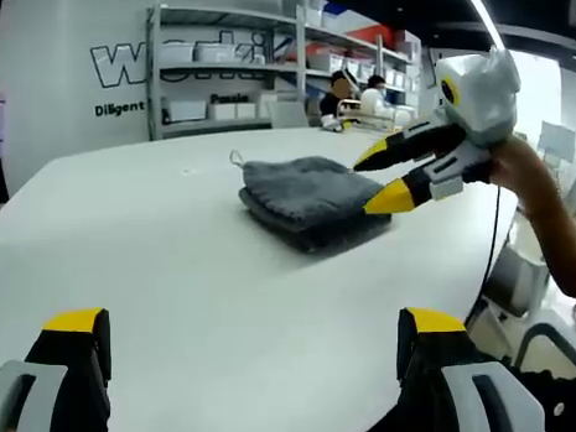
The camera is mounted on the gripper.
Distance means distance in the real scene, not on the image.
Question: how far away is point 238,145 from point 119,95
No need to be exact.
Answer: 2075 millimeters

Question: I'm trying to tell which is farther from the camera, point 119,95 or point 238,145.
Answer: point 119,95

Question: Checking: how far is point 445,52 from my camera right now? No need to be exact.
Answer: 4446 millimeters

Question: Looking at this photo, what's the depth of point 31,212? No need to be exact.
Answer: 328 millimeters

